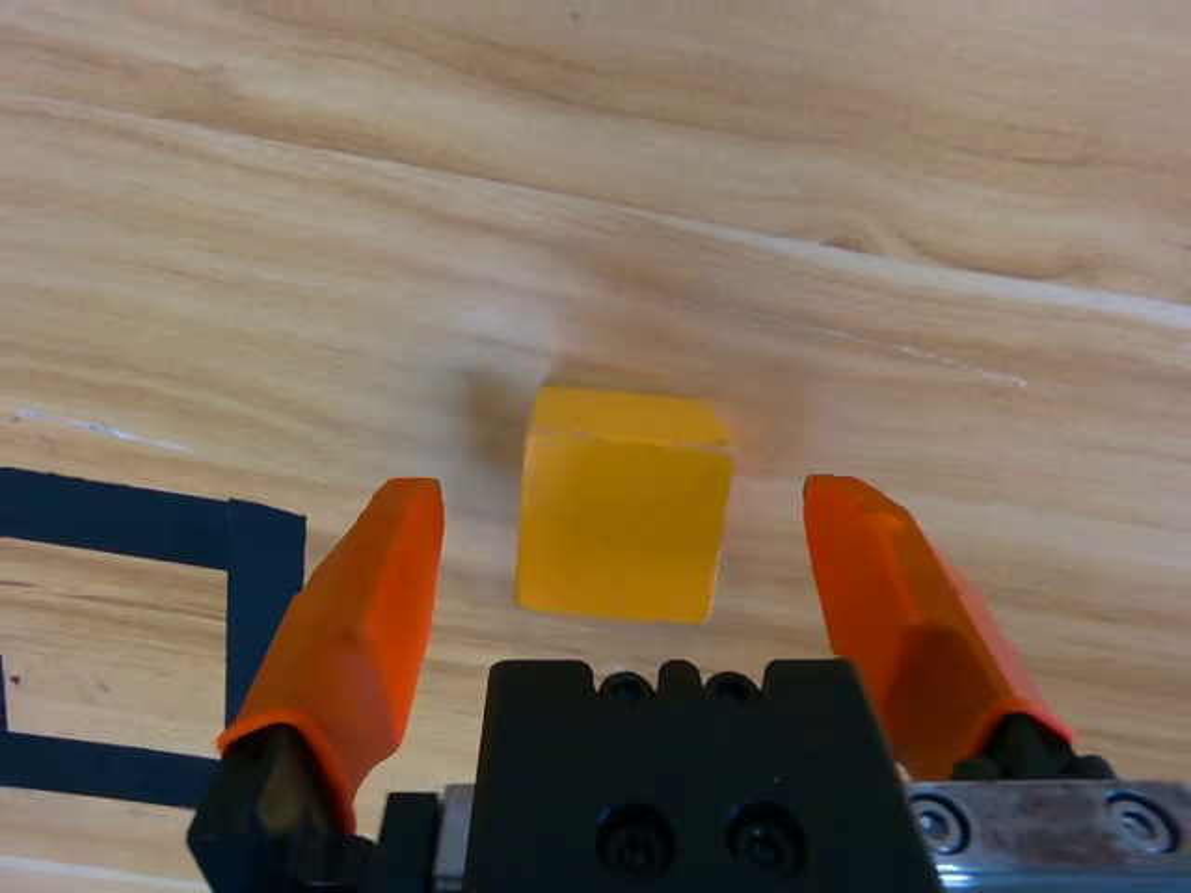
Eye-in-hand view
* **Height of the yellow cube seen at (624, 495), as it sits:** 43 mm
